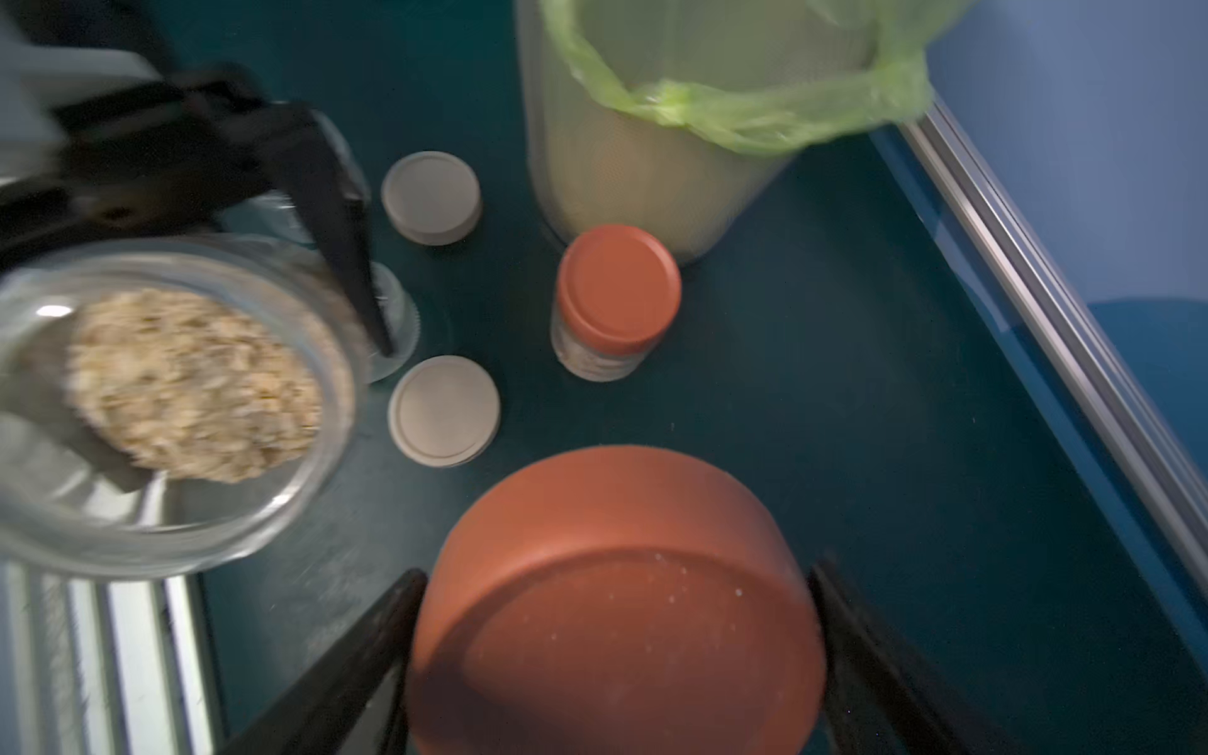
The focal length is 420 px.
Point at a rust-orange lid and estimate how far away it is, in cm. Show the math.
Location: (616, 628)
Opposite edges: (425, 600), (811, 600)
Apparent span = 811 − 425 = 386 px
Physical span ≈ 6.9 cm
Distance from the camera = focal length × physical span / apparent span = 420 × 6.9 / 386 = 7.5 cm
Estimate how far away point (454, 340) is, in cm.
36.1
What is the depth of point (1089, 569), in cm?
40.1
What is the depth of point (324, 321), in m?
0.144
